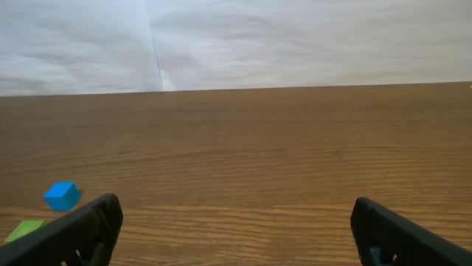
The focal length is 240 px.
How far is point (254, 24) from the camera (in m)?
0.54
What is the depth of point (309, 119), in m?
0.48
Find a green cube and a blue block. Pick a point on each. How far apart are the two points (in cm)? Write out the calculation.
Green cube: at (26, 226), depth ≈ 26.7 cm
Blue block: at (61, 196), depth ≈ 30.8 cm
Difference in the image plane ≈ 2.4 cm
Depth difference = 30.8 - 26.7 = 4.1 cm
Distance = sqrt(difference in the image plane^2 + depth difference^2) = sqrt(2.4^2 + 4.1^2) = 4.8 cm
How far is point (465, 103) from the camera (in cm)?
50.4
